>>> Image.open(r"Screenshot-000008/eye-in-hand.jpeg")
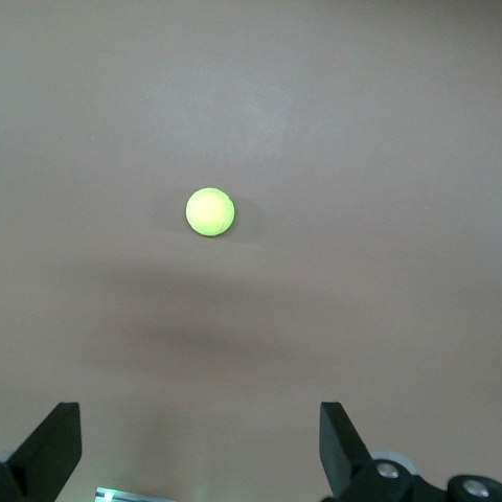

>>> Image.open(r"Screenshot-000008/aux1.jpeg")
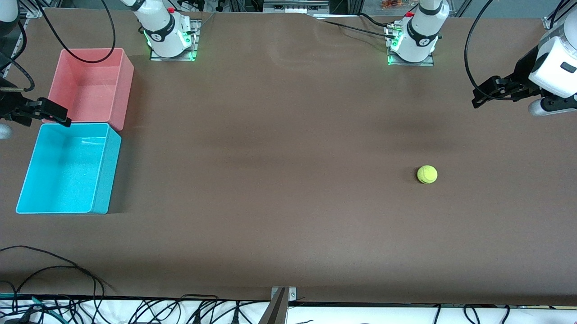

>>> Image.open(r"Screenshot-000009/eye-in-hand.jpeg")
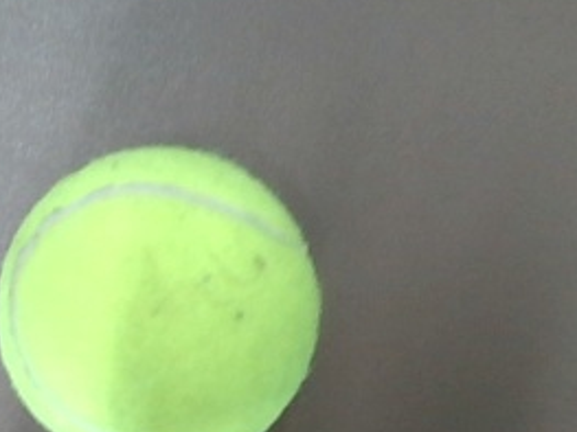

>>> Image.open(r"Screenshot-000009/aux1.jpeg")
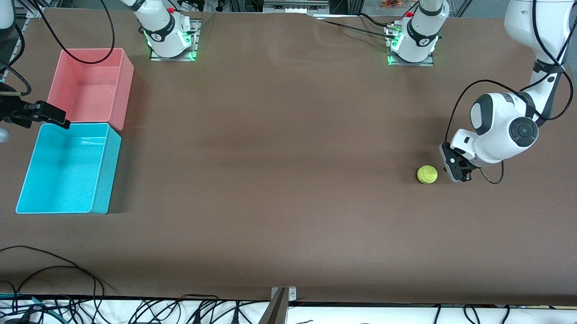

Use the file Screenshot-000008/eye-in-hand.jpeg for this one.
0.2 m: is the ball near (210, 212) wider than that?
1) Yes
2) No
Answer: 2) No
